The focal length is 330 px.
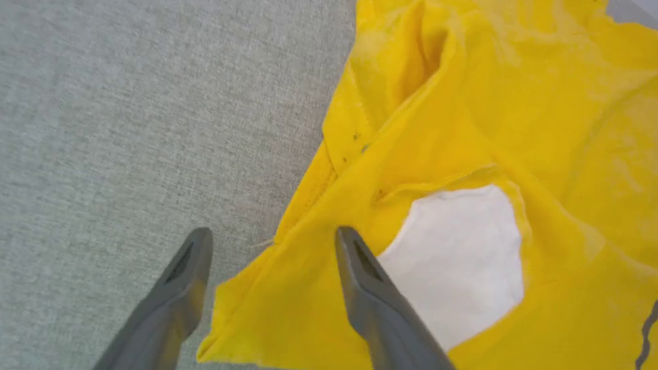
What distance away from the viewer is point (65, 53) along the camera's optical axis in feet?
0.358

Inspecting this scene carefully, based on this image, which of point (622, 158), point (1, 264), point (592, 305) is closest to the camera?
point (1, 264)

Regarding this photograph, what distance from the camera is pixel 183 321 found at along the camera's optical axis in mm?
75

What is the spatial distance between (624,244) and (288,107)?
184mm

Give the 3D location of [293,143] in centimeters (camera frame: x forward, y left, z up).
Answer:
(13.3, 1.4, 1.7)

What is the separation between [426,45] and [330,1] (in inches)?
2.21

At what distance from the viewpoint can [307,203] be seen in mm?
126

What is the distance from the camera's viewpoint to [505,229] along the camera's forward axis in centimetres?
13.4

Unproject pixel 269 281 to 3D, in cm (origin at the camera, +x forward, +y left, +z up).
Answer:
(10.7, 1.9, -3.2)

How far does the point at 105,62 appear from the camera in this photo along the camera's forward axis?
0.113m

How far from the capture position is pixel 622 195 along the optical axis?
0.188 metres

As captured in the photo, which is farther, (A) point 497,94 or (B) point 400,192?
(A) point 497,94

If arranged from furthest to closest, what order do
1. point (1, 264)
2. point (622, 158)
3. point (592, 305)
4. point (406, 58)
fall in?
point (622, 158)
point (592, 305)
point (406, 58)
point (1, 264)

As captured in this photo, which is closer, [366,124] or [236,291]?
[236,291]

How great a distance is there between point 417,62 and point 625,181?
143 mm

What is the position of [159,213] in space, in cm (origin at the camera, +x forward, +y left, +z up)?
(11.0, 5.9, -1.0)

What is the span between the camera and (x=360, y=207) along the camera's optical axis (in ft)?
0.379

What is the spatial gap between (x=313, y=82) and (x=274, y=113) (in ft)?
0.076

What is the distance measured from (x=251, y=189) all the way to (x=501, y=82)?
129mm

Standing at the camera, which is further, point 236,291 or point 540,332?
point 540,332

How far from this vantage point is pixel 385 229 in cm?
12.3

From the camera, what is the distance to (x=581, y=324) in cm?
16.0
